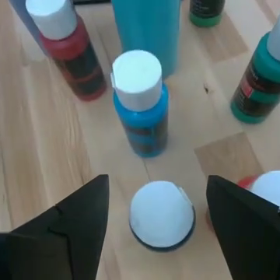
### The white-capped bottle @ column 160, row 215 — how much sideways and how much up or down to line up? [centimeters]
Left: 0.2 cm / down: 1.4 cm.

